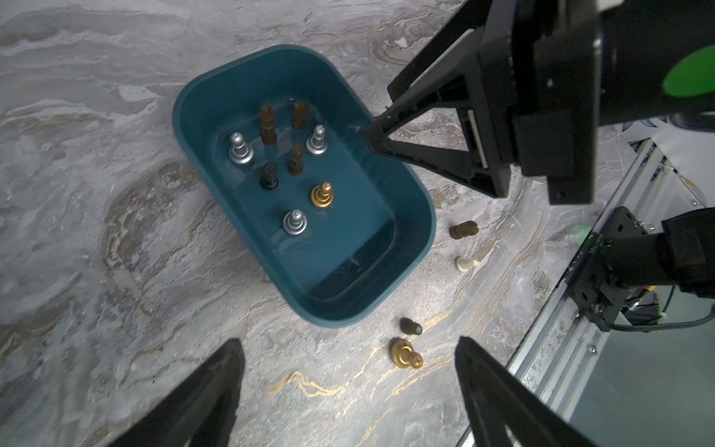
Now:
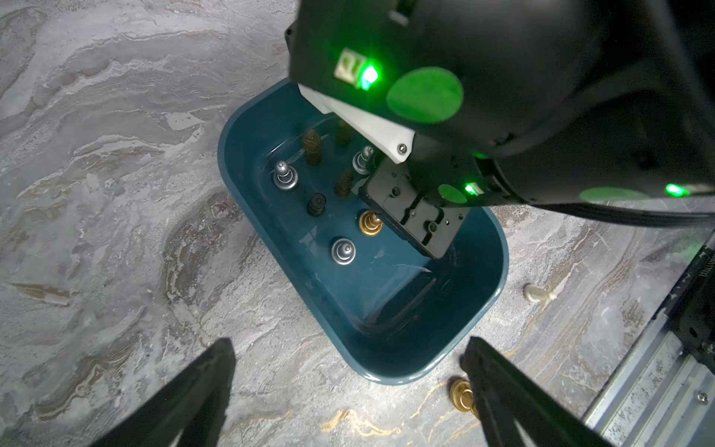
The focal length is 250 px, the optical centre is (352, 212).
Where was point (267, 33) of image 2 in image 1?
[230, 24]
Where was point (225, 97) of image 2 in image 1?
[183, 76]
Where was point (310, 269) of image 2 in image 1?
[261, 238]
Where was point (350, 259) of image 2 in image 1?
[301, 228]
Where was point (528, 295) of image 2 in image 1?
[459, 266]
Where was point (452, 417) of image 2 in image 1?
[393, 374]
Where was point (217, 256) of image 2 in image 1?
[165, 224]
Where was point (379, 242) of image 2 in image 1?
[329, 213]
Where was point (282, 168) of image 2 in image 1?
[237, 138]
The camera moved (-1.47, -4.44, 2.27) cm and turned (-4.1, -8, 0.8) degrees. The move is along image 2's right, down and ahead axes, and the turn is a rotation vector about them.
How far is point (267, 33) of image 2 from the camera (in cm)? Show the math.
In image 1: (230, 24)
Lens distortion: small, but non-square pixels can throw off triangulation
Estimated depth ≈ 29.5 cm
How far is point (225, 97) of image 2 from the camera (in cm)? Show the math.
In image 1: (183, 76)
Lens distortion: small, but non-square pixels can throw off triangulation
Estimated depth ≈ 27.4 cm
